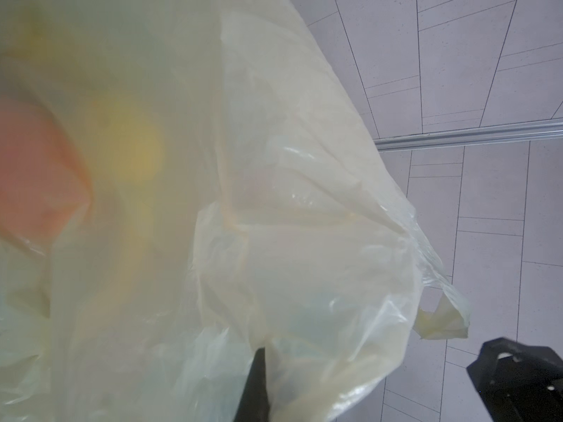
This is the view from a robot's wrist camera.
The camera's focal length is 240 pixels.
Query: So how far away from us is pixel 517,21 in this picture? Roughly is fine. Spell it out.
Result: four hundred fifty-eight millimetres
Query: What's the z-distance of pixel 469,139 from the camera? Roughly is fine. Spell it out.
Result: seven hundred thirty-six millimetres
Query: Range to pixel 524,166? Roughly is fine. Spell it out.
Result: six hundred ninety-four millimetres
